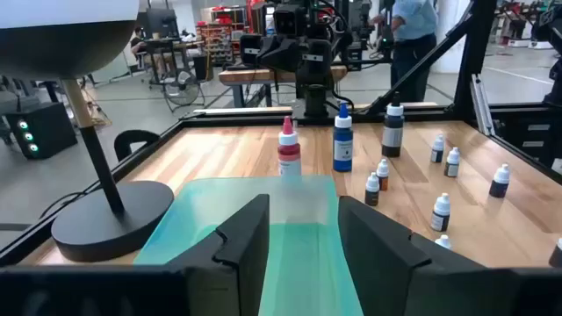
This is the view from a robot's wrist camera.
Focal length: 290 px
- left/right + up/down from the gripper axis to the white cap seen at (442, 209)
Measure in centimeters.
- Right by 17.8 cm, then down by 11.3 cm
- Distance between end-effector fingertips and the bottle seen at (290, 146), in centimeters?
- 30.7 cm
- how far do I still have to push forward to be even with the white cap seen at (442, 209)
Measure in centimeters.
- 20.0 cm
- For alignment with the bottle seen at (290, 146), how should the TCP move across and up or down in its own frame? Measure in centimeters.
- Left by 0.1 cm, then down by 6.6 cm
